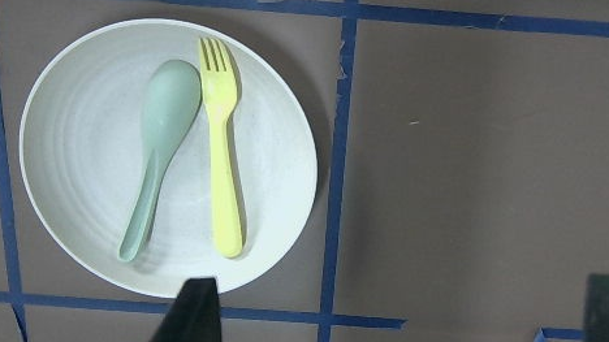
- How far off is the fork at pixel (220,92) from the fingertips in each gripper direction? I need it in cm.
= left: 10.8; up: 2.1; forward: 25.5
- You're looking through the wrist camera. How would you move to aim straight at the pale green spoon at pixel (173,90)? I need it in cm.
= left: 13.9; up: 2.3
- Is the plate at pixel (81,155) left or right of the gripper, and by how much? I need it in cm.
= left: 20.9
